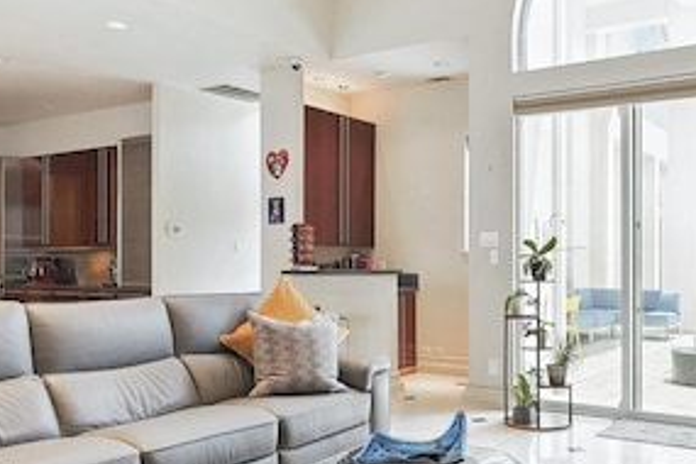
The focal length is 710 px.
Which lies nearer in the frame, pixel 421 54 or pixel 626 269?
pixel 626 269

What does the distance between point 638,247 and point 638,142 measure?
763 mm

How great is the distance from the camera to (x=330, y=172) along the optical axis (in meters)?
7.11

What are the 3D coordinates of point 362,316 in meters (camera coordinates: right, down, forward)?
(0.15, 0.72, 6.04)

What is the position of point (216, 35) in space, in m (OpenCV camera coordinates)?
(-0.99, -1.52, 5.78)

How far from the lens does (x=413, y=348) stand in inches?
280

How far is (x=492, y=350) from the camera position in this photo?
541 cm

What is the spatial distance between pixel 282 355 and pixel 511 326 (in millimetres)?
2144

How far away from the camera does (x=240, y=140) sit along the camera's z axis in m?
8.18

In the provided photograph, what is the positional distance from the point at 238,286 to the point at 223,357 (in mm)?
4288

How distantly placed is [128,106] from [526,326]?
551 centimetres

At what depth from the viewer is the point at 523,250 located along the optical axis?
213 inches

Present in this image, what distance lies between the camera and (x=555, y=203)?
5461 mm

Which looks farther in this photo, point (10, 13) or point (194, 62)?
point (194, 62)

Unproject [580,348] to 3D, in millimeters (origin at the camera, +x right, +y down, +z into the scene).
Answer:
(1781, 889, 5246)

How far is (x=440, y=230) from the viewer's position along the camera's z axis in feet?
23.4

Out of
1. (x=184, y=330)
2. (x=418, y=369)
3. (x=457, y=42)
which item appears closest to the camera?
(x=184, y=330)

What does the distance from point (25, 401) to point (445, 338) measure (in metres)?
4.52

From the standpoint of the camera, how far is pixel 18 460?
264 centimetres

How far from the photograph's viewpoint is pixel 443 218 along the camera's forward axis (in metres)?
7.13

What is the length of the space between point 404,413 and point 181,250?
3325mm

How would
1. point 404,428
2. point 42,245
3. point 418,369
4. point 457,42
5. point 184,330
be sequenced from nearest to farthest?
point 184,330, point 404,428, point 457,42, point 418,369, point 42,245

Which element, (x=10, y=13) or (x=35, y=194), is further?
(x=35, y=194)
